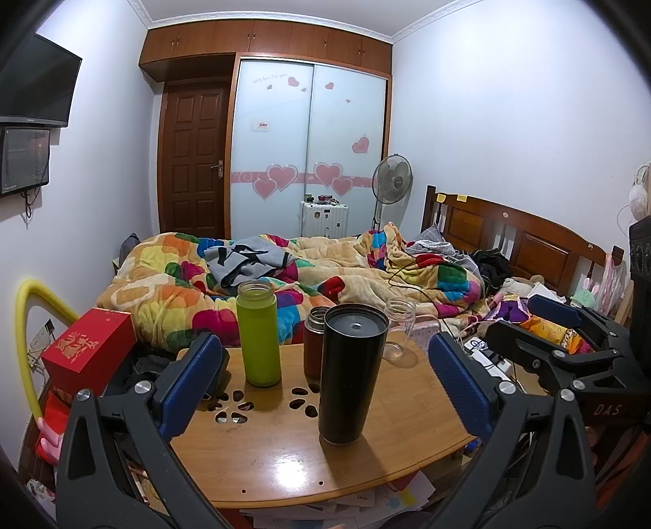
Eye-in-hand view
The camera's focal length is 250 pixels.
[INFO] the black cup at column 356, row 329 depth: 23.3cm
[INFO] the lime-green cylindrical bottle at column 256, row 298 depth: 33.7cm
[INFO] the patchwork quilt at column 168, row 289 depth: 64.1cm
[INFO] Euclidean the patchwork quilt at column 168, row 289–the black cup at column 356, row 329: 64.5cm
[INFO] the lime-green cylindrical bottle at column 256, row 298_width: 5.8cm
